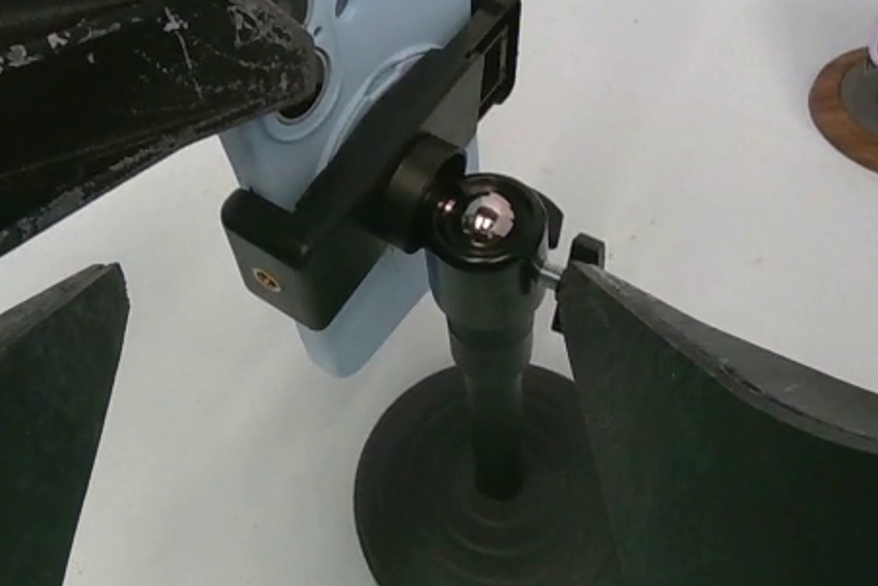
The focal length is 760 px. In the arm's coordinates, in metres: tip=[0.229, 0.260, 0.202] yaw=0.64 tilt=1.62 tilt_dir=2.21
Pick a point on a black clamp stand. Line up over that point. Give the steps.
Black clamp stand: at (485, 536)
Spot straight below the gripper: (440, 560)
Offset right in the image ≈ 0.018 m
Offset up in the image ≈ 0.007 m
Image right, in the arm's axes = (cos(yaw), sin(yaw)) = (cos(0.64), sin(0.64)) = (0.802, 0.597)
Image up, in the arm's axes = (-sin(yaw), cos(yaw)) = (-0.597, 0.802)
Move = offset right × image right + offset up × image up = 0.018 × (0.802, 0.597) + 0.007 × (-0.597, 0.802) = (0.010, 0.016) m
New position = tip + move = (0.229, 0.260) + (0.010, 0.016) = (0.239, 0.276) m
Distance to move = √(0.010² + 0.016²) = 0.019 m
Lined up to begin with (within 0.02 m)? 0.019 < 0.02, so yes
